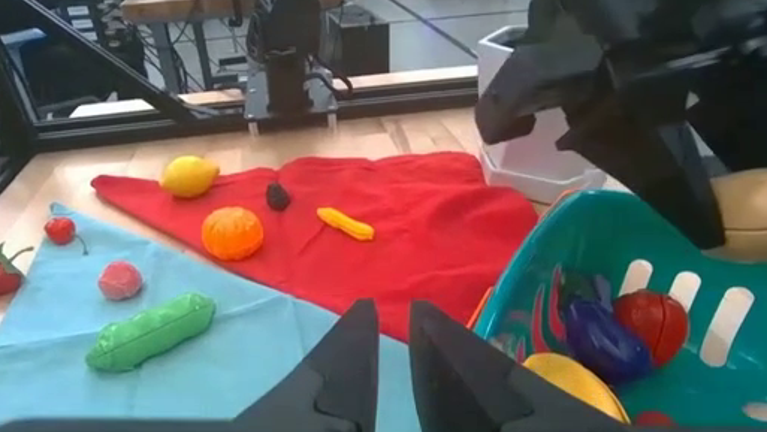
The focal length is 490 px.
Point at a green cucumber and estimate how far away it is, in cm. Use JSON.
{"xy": [136, 338], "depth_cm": 32.6}
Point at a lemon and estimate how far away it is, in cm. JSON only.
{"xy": [189, 174], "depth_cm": 50.1}
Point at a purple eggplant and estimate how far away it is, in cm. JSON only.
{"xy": [604, 346], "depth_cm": 28.3}
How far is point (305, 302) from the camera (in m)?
0.371
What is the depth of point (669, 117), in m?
0.213
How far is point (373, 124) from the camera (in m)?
0.659
